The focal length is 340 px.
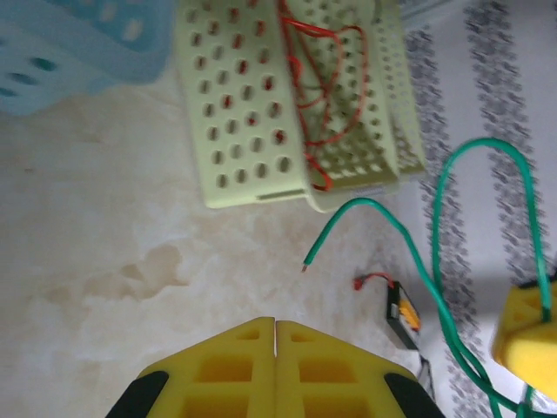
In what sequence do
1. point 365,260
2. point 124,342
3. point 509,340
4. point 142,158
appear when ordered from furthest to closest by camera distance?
point 365,260, point 142,158, point 124,342, point 509,340

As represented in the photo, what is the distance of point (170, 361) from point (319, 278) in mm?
297

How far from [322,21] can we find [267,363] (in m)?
0.367

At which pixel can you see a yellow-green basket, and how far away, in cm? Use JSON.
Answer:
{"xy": [244, 122], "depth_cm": 19.5}

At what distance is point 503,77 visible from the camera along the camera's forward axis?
0.643 metres

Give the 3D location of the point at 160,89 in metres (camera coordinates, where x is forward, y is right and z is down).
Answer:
(0.211, -0.069, -0.076)

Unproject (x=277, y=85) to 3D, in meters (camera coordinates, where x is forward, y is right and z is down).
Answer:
(0.178, 0.002, -0.066)

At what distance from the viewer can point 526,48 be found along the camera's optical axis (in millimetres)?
623

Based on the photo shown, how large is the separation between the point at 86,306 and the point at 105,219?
0.138ft

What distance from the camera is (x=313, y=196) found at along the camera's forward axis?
17.8 centimetres

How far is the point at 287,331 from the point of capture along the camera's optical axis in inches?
3.21

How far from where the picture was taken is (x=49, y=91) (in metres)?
0.120

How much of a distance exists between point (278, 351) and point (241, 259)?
0.603 ft

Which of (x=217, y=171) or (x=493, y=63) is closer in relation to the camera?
(x=217, y=171)

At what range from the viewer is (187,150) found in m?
0.223

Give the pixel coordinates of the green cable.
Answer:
(436,219)

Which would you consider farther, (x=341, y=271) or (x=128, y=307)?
(x=341, y=271)

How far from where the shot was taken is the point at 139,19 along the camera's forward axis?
112 mm

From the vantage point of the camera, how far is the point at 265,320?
0.291 ft
